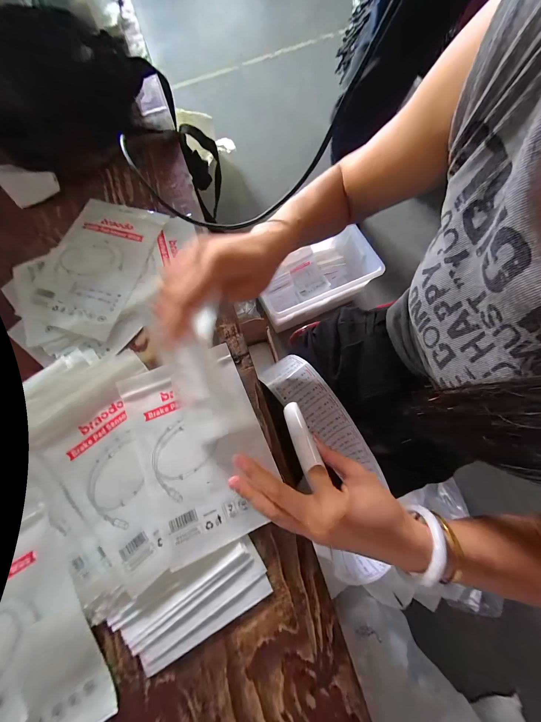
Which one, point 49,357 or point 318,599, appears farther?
point 49,357

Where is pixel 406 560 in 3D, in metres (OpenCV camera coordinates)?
(0.116, 0.170, 0.207)

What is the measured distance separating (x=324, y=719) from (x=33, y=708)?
9.84 inches

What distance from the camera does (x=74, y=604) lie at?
0.744 feet

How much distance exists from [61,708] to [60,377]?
0.294 m

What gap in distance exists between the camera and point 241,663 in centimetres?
22.1

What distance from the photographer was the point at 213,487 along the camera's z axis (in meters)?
0.258

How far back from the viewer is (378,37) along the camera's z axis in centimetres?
57.8

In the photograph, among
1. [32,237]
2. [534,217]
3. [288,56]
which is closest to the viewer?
[534,217]

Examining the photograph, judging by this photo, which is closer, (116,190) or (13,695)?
(13,695)

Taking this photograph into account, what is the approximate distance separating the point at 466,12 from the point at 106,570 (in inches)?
48.14

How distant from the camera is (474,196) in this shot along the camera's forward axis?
0.183 metres

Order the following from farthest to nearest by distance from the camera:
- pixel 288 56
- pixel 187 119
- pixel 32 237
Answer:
pixel 288 56
pixel 187 119
pixel 32 237

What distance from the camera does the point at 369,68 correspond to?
2.083ft

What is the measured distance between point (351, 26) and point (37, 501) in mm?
1845

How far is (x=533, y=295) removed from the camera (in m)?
0.150

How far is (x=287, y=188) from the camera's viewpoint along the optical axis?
1.976 metres

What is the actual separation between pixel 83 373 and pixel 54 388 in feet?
0.103

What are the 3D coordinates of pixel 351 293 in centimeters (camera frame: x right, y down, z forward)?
(34.8, -28.8, 104.0)

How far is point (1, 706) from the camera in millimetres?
206

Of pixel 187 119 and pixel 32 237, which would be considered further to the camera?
pixel 187 119

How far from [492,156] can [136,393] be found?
37.1cm

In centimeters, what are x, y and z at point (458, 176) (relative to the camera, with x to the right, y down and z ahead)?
(14.9, -14.6, 19.3)
